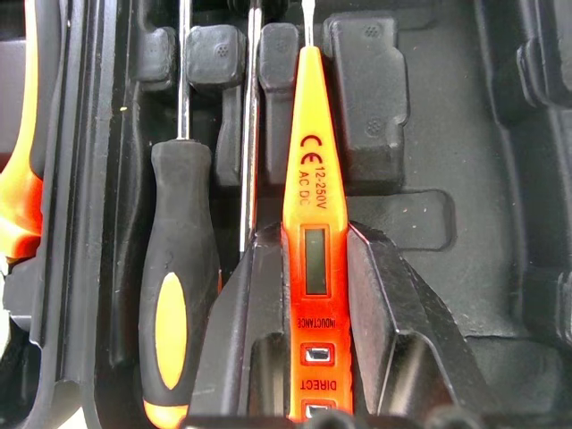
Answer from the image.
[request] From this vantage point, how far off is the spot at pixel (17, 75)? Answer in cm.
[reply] 12.2
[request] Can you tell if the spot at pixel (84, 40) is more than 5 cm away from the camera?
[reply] Yep.
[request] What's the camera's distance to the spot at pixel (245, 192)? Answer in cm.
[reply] 10.7
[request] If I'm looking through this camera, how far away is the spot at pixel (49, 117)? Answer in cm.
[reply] 11.1
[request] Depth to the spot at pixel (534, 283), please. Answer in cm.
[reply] 10.1
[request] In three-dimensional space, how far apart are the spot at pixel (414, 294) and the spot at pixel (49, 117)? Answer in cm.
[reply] 11.8
